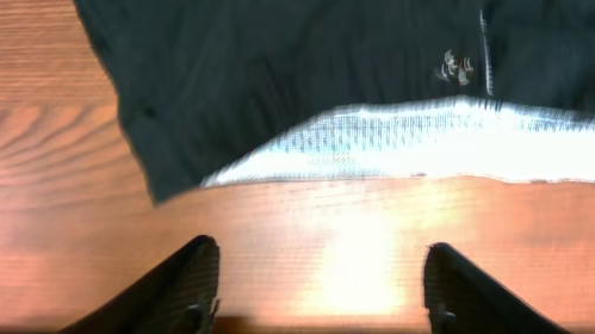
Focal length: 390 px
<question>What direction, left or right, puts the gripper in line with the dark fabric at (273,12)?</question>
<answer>Left.</answer>
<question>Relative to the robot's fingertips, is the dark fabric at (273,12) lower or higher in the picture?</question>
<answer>Higher.</answer>
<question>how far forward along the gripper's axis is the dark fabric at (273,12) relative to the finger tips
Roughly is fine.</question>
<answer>16cm.</answer>
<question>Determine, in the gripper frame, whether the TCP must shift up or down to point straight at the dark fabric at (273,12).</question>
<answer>Up.</answer>
